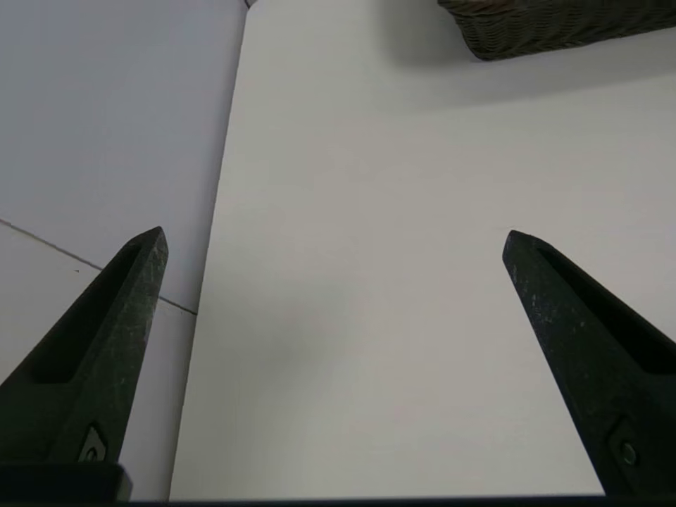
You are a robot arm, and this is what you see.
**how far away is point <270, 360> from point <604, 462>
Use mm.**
Roughly 314 mm.

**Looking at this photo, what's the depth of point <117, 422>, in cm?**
8.3 cm from the camera.

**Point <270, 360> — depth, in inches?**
Estimated at 14.9 in.

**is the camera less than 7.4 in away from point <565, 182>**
No

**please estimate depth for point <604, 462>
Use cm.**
Looks like 8.8 cm.

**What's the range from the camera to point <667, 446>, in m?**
0.072 m.

